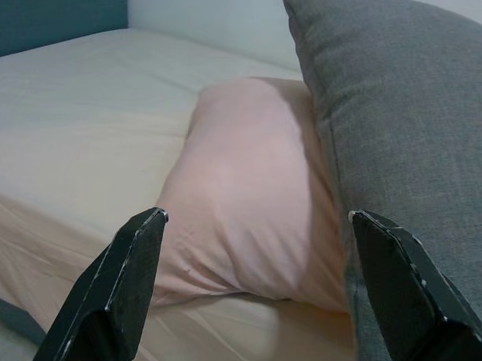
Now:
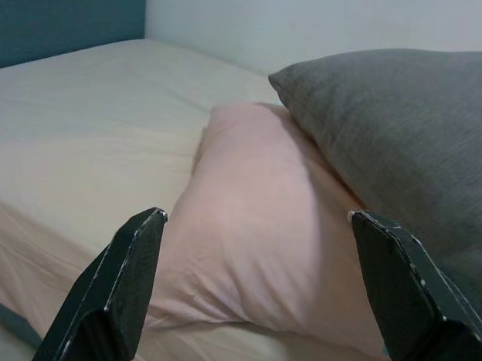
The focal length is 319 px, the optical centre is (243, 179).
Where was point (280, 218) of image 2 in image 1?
[271, 187]
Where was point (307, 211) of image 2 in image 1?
[298, 179]
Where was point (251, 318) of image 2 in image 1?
[247, 289]
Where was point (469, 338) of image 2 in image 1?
on the gripper
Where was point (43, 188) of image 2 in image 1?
[32, 177]
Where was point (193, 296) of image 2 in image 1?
[188, 271]
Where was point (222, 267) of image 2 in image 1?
[215, 239]
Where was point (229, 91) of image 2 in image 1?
[218, 75]
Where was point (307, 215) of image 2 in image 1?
[297, 183]
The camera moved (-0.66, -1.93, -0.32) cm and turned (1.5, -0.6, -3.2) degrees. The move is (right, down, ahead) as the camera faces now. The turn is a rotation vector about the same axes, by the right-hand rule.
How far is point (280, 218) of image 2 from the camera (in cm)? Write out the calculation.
Match in image 1: (271, 187)
Lens distortion: small
Without the rotation = (271, 187) rotated by (-1.5, 0.6, 3.2) degrees = (274, 197)
Disparity in y = 197 − 218 = -21 px
Pixels from centre = 197 − 179 = 18 px
Depth = (focal length × move down − pixels from centre × move ahead) ÷ disparity = (319 × (-1.93) − 18 × (-0.32)) ÷ (-21) = (-615.67 − (-5.76)) ÷ (-21) = -609.91 ÷ (-21) = 29.0 cm
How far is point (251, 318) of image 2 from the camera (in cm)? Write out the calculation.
Match in image 1: (247, 289)
Lens distortion: small
Without the rotation = (247, 289) rotated by (-1.5, 0.6, 3.2) degrees = (244, 299)
Disparity in y = 299 − 318 = -19 px
Pixels from centre = 299 − 179 = 120 px
Depth = (focal length × move down − pixels from centre × move ahead) ÷ disparity = (319 × (-1.93) − 120 × (-0.32)) ÷ (-19) = (-615.67 − (-38.4)) ÷ (-19) = -577.27 ÷ (-19) = 30.4 cm
